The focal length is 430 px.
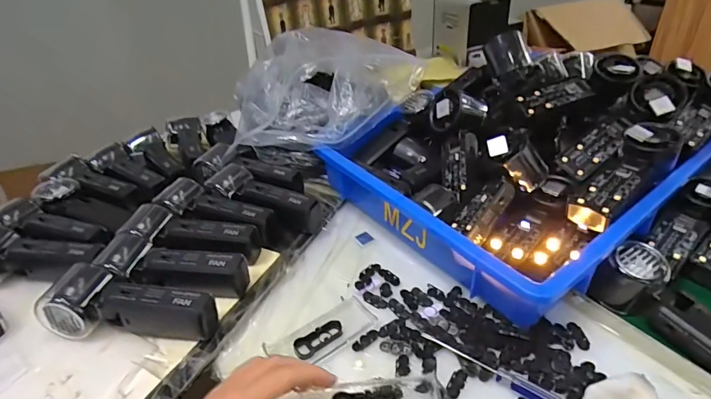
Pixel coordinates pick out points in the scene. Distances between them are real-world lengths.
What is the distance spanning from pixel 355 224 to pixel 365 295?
0.411 feet

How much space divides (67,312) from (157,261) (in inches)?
3.56

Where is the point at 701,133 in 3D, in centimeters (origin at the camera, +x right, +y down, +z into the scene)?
(41.6, -7.9, 51.8)

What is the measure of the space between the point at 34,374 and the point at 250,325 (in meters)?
0.19

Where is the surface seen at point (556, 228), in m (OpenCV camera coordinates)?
(0.223, 0.032, 0.477)

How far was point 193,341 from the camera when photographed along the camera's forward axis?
422 mm

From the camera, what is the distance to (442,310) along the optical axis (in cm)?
43.8

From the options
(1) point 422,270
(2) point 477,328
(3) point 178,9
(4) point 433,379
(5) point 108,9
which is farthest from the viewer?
(3) point 178,9

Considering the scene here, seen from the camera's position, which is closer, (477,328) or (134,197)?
(477,328)

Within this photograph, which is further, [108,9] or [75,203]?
[108,9]

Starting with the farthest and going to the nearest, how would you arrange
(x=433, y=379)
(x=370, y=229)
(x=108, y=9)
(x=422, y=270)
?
(x=108, y=9) > (x=370, y=229) > (x=422, y=270) > (x=433, y=379)

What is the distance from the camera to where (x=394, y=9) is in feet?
3.36

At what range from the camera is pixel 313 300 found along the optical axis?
464mm

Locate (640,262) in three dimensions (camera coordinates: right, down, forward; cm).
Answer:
(28.3, 6.3, 42.7)

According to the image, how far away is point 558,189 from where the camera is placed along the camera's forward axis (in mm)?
504

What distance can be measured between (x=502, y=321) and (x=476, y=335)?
0.109ft

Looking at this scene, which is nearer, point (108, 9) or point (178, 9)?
point (108, 9)

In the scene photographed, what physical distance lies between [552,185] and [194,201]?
44.6 centimetres

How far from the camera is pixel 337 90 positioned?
1.857 feet

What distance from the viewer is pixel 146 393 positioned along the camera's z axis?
1.239 ft

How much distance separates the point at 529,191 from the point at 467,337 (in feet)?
0.65

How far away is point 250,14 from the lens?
2.879 feet

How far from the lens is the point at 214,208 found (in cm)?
52.1
